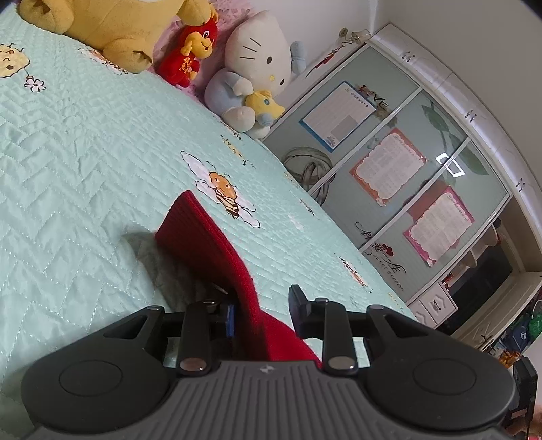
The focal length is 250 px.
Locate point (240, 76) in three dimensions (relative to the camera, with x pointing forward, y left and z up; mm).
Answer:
(920, 115, 648)

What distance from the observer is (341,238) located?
3.323 ft

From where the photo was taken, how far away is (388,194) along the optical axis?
2.008 meters

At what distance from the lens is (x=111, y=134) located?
0.680 feet

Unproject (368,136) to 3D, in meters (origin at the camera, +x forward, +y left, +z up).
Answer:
(2.019, -0.907, 0.829)

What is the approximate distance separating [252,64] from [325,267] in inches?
34.83

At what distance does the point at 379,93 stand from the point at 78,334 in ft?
8.327

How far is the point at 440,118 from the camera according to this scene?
177.8 centimetres

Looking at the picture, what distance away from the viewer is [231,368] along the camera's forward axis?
6.2 centimetres

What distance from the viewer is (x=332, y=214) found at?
2.186 m

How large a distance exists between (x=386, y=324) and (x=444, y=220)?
7.653 feet

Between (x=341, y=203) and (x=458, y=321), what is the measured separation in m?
2.979

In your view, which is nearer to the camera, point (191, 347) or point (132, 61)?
point (191, 347)

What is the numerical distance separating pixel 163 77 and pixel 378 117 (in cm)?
191.9

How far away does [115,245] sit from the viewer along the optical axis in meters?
0.131

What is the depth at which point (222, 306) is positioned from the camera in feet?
0.341

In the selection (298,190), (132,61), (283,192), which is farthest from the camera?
(298,190)

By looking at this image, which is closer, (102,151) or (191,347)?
(191,347)

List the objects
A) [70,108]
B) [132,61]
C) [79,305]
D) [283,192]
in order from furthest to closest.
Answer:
[283,192]
[132,61]
[70,108]
[79,305]

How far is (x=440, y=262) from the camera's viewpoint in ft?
6.103

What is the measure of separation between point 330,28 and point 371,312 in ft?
7.102

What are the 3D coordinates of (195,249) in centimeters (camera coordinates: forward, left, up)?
(14.7, 4.3, -1.2)

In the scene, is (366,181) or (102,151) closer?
(102,151)
